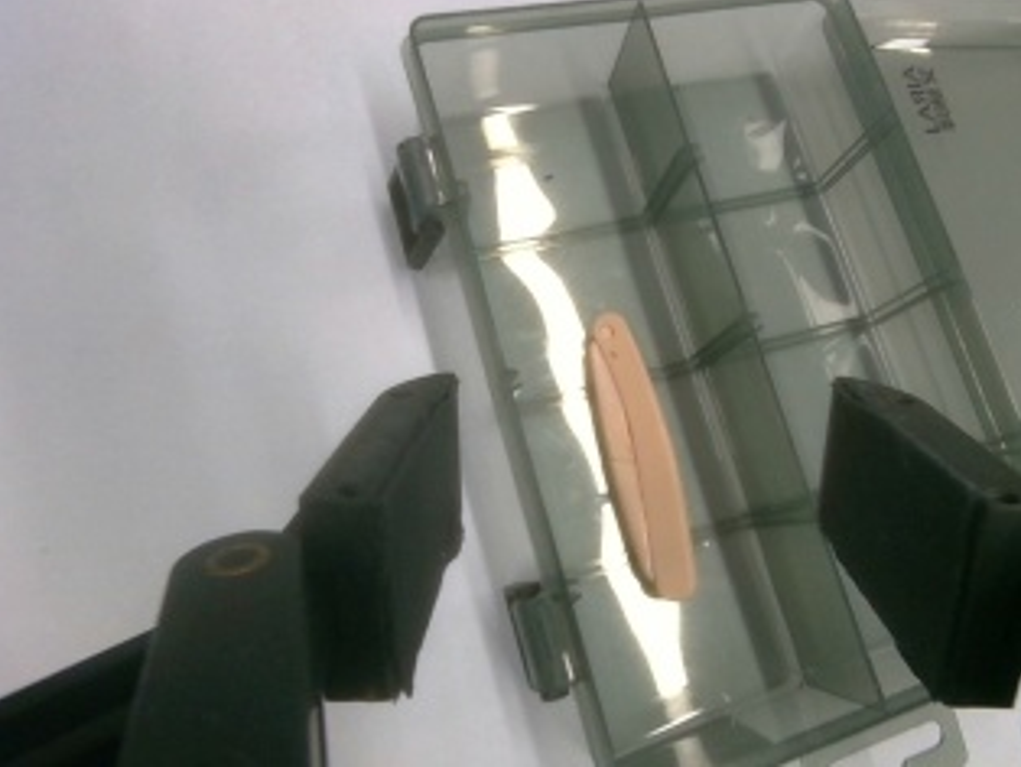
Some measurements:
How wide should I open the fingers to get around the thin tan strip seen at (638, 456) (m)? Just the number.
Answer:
0.020
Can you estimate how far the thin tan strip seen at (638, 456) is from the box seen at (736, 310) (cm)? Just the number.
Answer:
4.7
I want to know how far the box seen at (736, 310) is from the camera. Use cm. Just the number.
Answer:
18.1
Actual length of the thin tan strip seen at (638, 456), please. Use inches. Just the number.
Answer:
3.2
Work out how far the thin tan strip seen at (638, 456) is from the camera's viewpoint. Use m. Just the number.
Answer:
0.193
